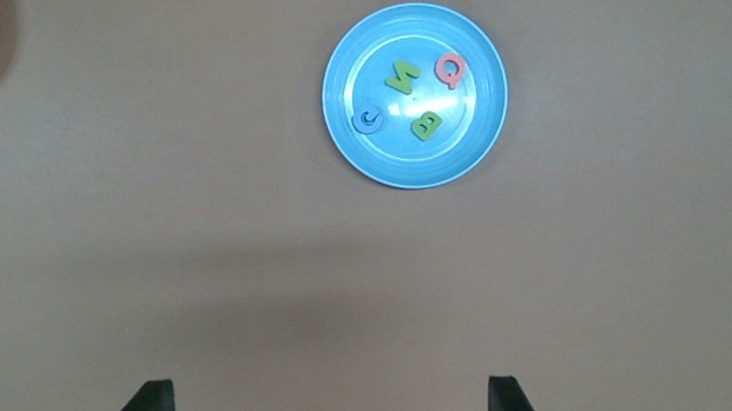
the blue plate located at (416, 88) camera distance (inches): 23.1
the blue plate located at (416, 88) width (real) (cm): 20.0
